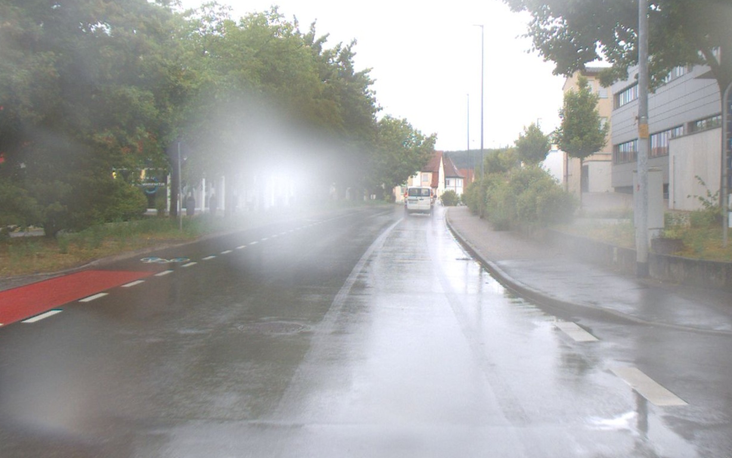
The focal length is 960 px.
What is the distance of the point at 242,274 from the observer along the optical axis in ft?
140

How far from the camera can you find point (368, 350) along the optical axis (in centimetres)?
947

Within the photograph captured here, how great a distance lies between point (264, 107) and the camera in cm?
3068

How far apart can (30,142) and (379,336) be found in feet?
49.5

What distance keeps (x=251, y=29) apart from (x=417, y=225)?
28.7m

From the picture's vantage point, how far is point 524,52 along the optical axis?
18.9 metres

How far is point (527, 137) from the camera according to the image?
191 ft

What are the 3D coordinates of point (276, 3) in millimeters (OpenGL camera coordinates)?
(-3003, 7238, -32331)

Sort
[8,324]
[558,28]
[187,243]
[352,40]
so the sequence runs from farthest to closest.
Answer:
[352,40] → [187,243] → [558,28] → [8,324]

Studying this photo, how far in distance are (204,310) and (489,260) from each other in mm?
9351

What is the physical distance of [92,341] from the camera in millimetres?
23135

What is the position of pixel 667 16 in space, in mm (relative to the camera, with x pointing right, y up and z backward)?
(5211, 3494, -16316)

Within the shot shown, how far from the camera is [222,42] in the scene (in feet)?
101

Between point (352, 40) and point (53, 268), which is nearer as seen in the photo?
point (53, 268)

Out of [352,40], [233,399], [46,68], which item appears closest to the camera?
[233,399]

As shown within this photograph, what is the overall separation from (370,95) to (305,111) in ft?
91.1

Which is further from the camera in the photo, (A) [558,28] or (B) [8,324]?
(A) [558,28]

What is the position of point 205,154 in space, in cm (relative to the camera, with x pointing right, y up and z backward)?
(-560, 250, -3385)

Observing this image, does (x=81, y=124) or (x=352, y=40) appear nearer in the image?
(x=81, y=124)

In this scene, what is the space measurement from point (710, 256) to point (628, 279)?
1469mm

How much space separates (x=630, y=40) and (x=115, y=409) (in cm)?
1407

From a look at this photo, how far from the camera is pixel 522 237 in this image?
29.5 meters

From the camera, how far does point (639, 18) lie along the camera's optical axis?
55.5ft
